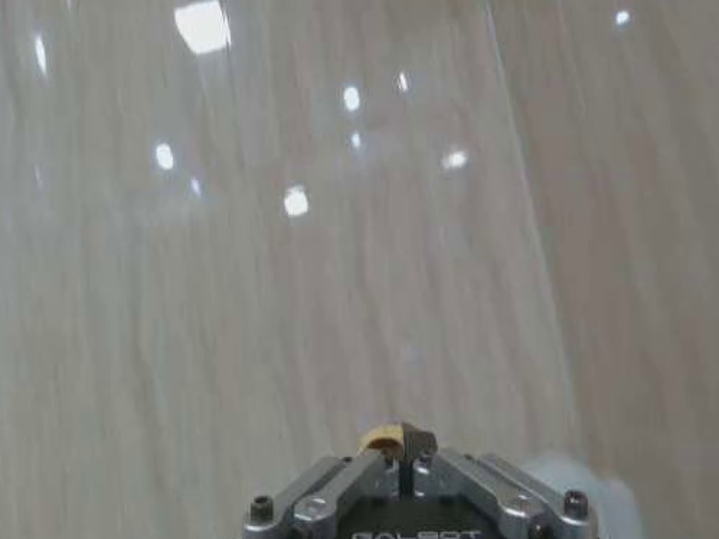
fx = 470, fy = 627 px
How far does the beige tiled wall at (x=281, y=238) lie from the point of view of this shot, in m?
0.476
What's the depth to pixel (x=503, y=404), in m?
0.421
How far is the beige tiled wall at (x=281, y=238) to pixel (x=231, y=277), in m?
0.059
